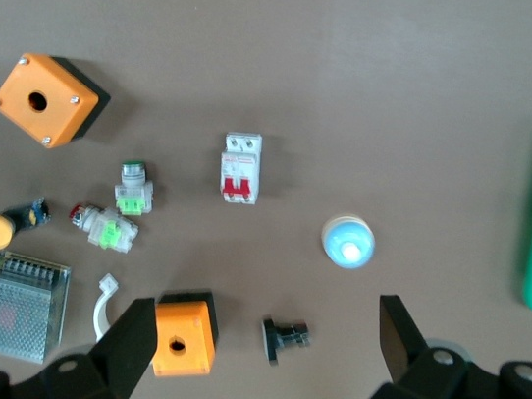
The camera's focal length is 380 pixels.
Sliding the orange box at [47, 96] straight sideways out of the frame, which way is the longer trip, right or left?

Right

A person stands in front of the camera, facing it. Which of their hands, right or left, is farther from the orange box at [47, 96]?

Left

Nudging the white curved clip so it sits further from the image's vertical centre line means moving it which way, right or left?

Left

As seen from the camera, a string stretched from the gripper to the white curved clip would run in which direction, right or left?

Left

